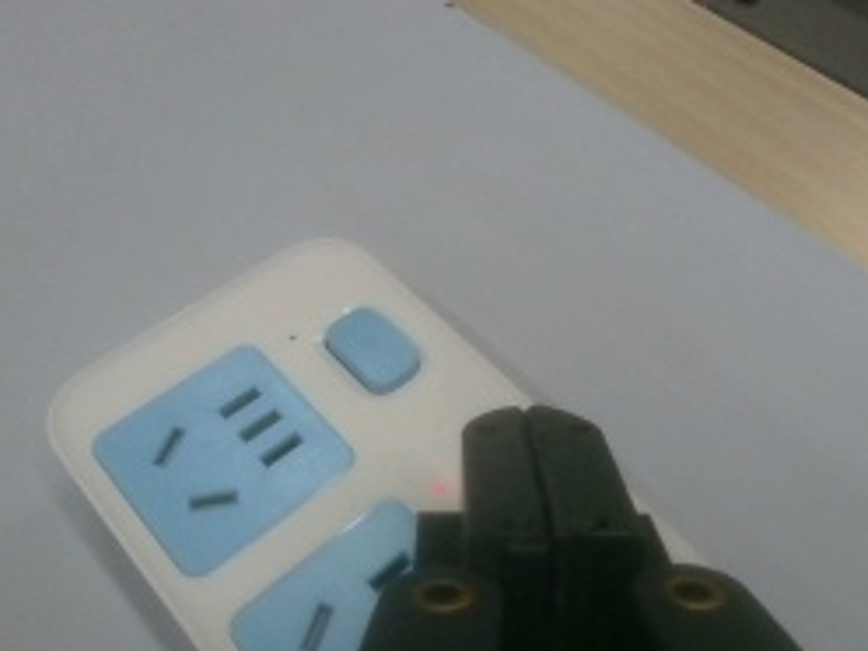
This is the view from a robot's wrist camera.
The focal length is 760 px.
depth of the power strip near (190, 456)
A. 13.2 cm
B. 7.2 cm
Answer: A
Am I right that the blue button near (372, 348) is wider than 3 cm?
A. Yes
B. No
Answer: B
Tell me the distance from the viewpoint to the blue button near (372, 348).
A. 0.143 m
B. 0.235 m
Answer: A
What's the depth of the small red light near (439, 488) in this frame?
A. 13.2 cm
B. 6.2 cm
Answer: A
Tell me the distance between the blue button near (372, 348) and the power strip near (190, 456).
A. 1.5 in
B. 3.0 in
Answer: A
